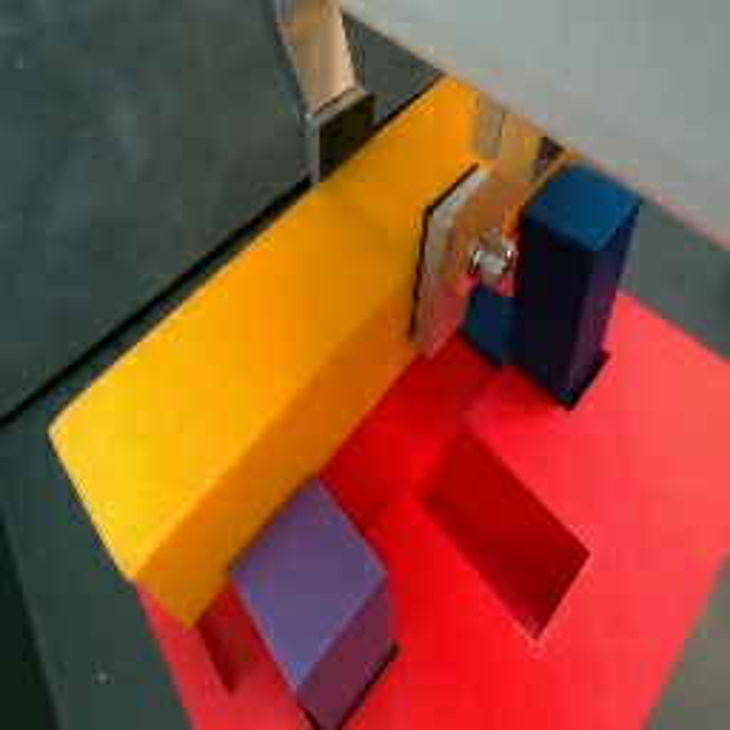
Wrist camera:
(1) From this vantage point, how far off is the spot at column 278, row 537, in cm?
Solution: 11.7 centimeters
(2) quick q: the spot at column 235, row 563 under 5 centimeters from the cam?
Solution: no
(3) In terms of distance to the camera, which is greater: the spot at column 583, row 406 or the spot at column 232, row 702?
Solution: the spot at column 583, row 406
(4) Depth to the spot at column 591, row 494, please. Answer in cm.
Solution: 17.1 centimeters
